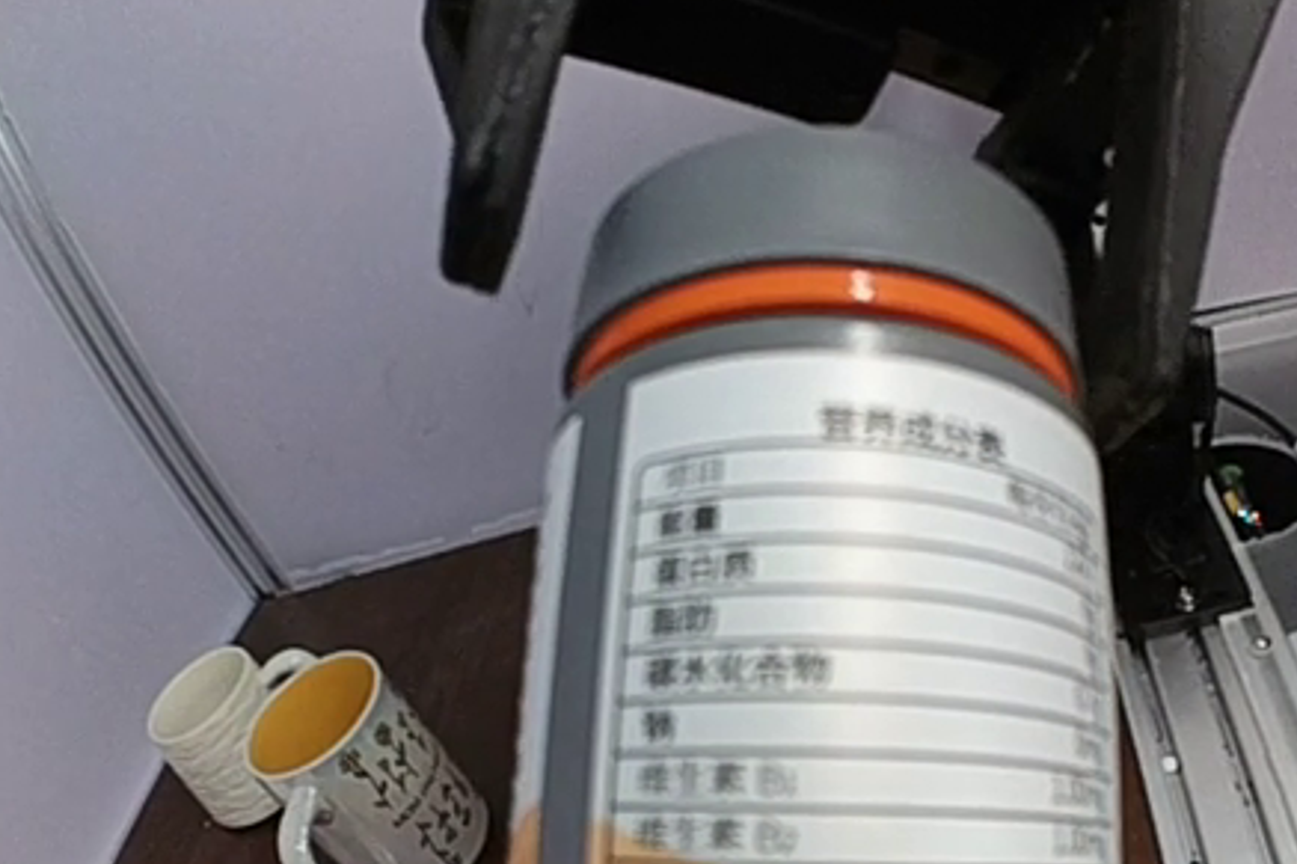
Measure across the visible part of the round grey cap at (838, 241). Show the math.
True size ~ 4.3 cm
Edge pixels: (596, 239), (1059, 244)
Size in pixels = sqrt((1059 - 596)**2 + (244 - 239)**2) = 463 px
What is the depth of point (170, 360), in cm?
76.1
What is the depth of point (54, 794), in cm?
60.3
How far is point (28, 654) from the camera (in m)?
0.612
